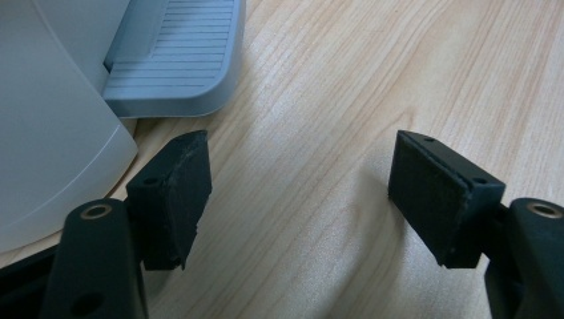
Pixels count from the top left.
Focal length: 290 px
[request] how much farther is the point at (301, 103) compared to the point at (423, 144)
Give it in mm. No need to be exact.
[reply] Around 47mm deeper.
[request] how much farther is the point at (237, 245) compared to the point at (96, 212)
Give it in mm. No need to be exact.
[reply] Around 30mm deeper.
[request] how much farther is the point at (317, 19) compared to the point at (482, 246)
Give it in mm. No need to be exact.
[reply] Around 84mm deeper.
